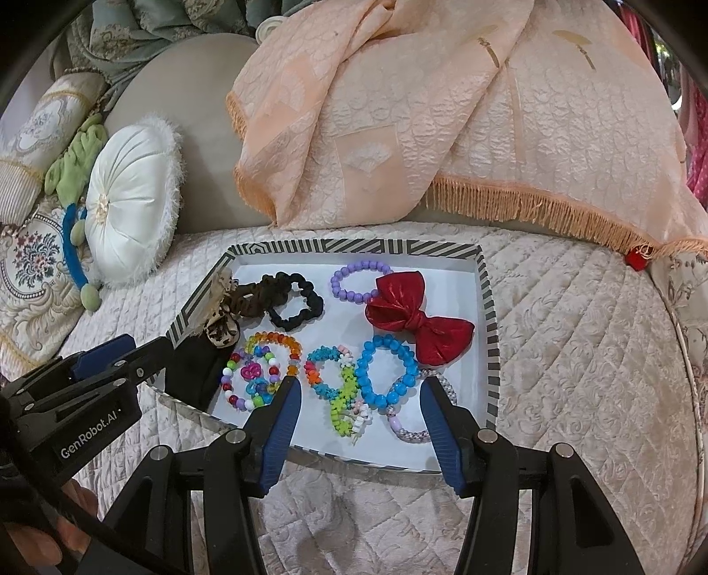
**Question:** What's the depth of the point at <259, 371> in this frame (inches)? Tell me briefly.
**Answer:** Looks like 9.4 inches.

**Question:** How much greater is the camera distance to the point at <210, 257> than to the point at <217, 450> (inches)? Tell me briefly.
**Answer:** It's 14.2 inches farther away.

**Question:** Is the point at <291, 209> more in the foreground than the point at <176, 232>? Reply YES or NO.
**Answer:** YES.

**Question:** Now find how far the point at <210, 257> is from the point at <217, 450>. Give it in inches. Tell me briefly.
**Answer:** The distance is about 17.4 inches.

